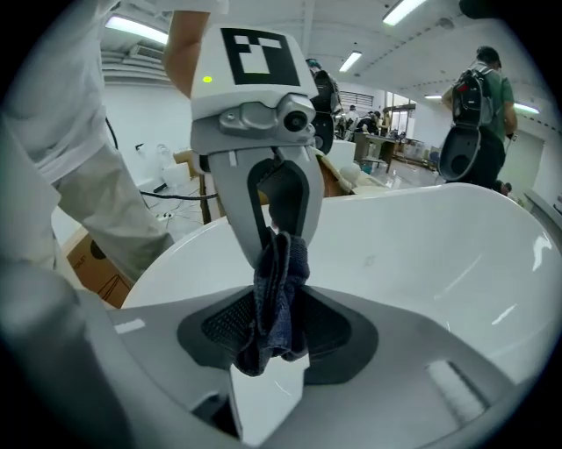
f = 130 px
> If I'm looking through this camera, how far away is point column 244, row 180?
8.7 cm.
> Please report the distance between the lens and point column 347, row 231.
35.9 cm.
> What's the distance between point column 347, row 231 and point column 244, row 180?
35.1 cm.
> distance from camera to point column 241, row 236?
9.1 cm.
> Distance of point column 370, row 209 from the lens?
32.6 cm.
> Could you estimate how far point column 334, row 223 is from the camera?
34.5 cm.
